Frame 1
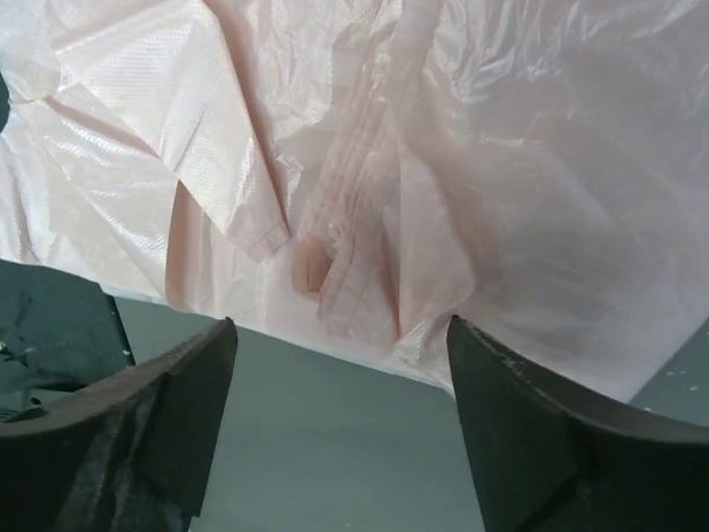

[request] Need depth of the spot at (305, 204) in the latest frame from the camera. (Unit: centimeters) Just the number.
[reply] 17.2
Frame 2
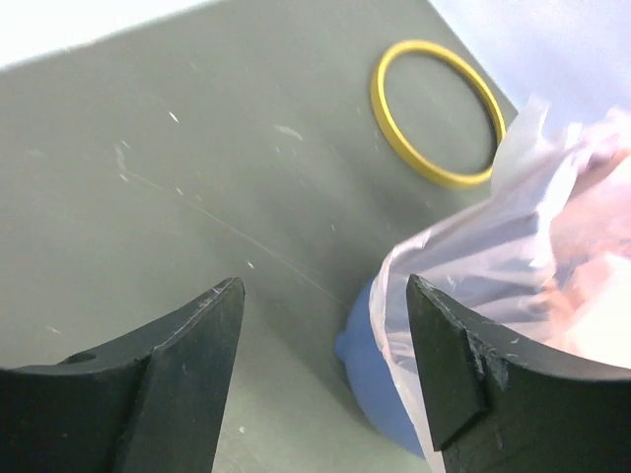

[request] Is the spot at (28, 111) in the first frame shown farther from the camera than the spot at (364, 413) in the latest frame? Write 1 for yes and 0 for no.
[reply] 0
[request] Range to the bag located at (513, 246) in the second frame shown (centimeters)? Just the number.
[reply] 19.3
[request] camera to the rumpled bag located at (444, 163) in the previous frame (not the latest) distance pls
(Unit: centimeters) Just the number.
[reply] 15.3
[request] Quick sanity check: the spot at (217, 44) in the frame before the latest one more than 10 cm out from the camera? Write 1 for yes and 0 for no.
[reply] 1
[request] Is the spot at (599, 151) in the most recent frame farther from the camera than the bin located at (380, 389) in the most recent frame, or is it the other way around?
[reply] bin located at (380, 389) in the most recent frame
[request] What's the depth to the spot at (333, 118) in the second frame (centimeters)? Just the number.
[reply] 52.3
